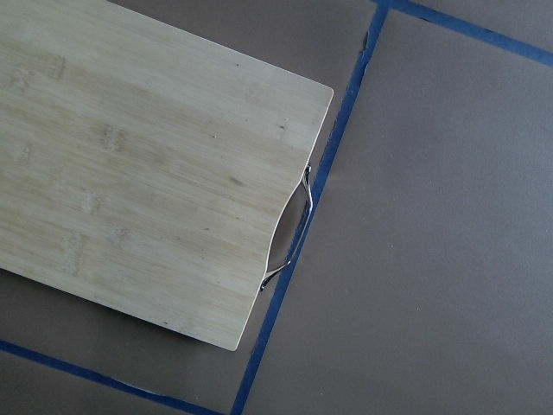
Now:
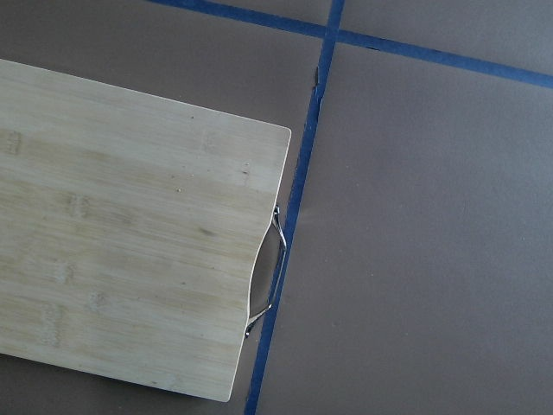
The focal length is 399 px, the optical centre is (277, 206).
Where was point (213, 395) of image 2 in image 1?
[221, 343]
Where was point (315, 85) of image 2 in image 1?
[363, 49]
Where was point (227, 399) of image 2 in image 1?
[234, 349]
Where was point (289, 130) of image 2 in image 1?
[332, 91]
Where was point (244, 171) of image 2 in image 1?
[282, 126]
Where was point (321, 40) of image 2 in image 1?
[375, 4]
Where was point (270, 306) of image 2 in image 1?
[287, 263]
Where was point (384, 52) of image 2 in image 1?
[437, 25]
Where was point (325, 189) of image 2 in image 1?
[358, 155]
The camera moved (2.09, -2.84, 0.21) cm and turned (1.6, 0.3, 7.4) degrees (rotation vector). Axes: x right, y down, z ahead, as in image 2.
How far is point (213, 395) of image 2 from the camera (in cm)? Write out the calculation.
Match in image 1: (221, 343)
Lens distortion: small
Corrected for the turn = (221, 343) rotated by (-1.6, -0.3, -7.4) degrees = (237, 362)
Parallax in y = 362 - 395 = -33 px
Pixels from centre = 362 - 206 = 156 px
Depth = (focal length × move down - pixels from centre × move ahead) / parallax = (399 × (-2.84) - 156 × 0.21) / (-33) = (-1133.16 - 32.76) / (-33) = -1165.92 / (-33) = 35.3 cm
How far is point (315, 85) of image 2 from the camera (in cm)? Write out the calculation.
Match in image 1: (363, 49)
Lens distortion: small
Corrected for the turn = (363, 49) rotated by (-1.6, -0.3, -7.4) degrees = (340, 52)
Parallax in y = 52 - 85 = -33 px
Pixels from centre = 52 - 206 = -154 px
Depth = (focal length × move down - pixels from centre × move ahead) / parallax = (399 × (-2.84) - (-154) × 0.21) / (-33) = (-1133.16 - (-32.34)) / (-33) = -1100.82 / (-33) = 33.4 cm
